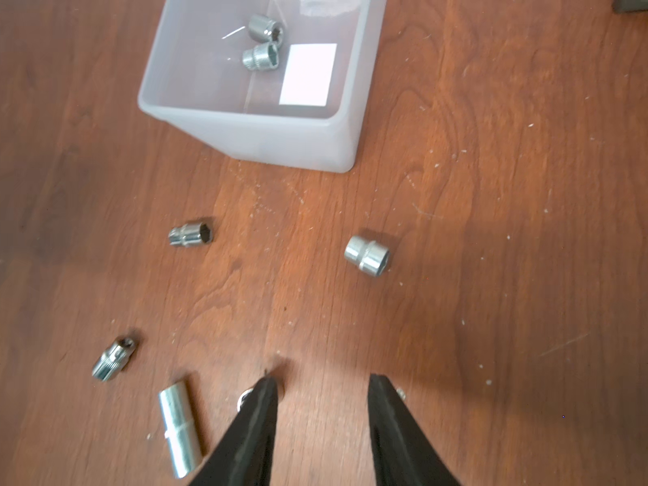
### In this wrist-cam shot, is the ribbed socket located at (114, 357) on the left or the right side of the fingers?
Left.

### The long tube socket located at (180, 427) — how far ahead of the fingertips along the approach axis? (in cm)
4 centimeters ahead.

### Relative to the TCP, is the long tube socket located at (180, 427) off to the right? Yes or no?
No

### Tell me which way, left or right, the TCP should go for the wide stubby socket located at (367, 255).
Hmm, right.

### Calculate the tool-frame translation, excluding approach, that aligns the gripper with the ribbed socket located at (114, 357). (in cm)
In the tool frame, pointing the fingers straight at the ribbed socket located at (114, 357) calls for a shift of 15 centimeters to the left and 7 centimeters down.

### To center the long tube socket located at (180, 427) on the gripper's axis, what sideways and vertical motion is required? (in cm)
Move 9 centimeters to the left and 9 centimeters down.

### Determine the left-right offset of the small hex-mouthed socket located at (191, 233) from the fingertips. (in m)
0.10 meters to the left.

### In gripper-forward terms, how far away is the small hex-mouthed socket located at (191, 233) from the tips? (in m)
Something like 0.11 meters.

